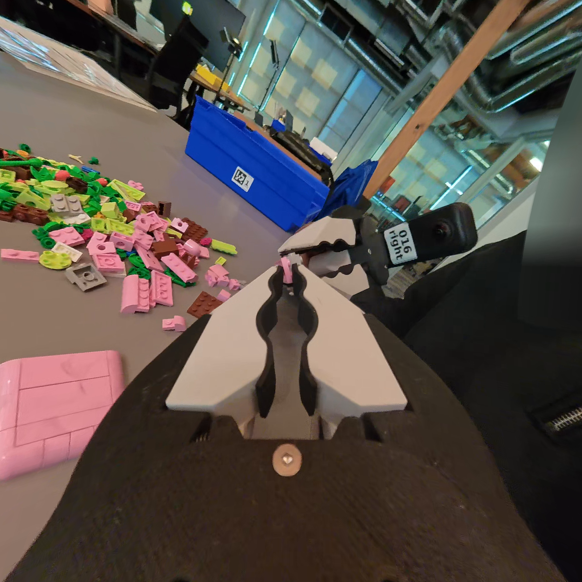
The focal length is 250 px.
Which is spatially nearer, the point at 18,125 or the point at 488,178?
the point at 18,125

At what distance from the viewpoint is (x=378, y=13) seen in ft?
12.030

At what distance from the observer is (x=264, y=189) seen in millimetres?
489

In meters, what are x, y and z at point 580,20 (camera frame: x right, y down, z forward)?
(1.901, -1.782, 1.629)

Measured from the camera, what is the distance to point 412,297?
1.277 feet

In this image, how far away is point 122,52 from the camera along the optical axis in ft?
5.629

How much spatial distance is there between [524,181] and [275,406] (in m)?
5.061

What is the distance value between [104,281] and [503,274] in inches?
14.70

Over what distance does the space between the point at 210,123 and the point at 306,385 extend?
1.762ft

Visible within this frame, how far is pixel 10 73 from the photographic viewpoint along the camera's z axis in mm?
329

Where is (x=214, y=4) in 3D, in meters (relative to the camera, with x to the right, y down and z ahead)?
(-1.244, -4.674, 4.043)

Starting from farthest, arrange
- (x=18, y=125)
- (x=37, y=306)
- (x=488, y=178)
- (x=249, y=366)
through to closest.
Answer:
(x=488, y=178), (x=18, y=125), (x=37, y=306), (x=249, y=366)

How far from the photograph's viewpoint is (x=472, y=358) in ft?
0.785

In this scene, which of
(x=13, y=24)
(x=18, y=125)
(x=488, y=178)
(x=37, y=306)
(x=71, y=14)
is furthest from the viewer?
(x=488, y=178)

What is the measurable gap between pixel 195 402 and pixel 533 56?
346.9 centimetres

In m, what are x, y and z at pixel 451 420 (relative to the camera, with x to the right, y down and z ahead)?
(0.040, 0.032, 0.061)

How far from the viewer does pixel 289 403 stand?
19.9 centimetres

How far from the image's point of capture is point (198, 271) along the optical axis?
0.254 meters

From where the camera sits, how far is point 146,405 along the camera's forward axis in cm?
6.4

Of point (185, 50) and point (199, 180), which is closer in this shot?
point (199, 180)

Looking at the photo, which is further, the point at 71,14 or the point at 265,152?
the point at 71,14

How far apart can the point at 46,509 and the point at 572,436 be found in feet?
0.958

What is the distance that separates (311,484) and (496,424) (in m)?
0.226
